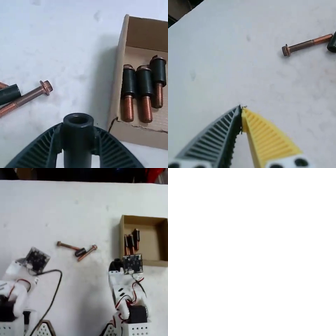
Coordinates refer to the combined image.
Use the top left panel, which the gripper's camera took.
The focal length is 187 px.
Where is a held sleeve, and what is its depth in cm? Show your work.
Position in the image: (79, 143)
Endpoints: (60, 144), (95, 143)
Span in pixels = √((95 − 60)² + (144 − 143)²) = 35 px
Real span ≈ 2.3 cm
Distance = focal length × real span / span in pixels = 187 × 2.3 / 35 = 12.3 cm
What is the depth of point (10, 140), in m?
0.203
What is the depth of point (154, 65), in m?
0.239
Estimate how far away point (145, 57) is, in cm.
26.7
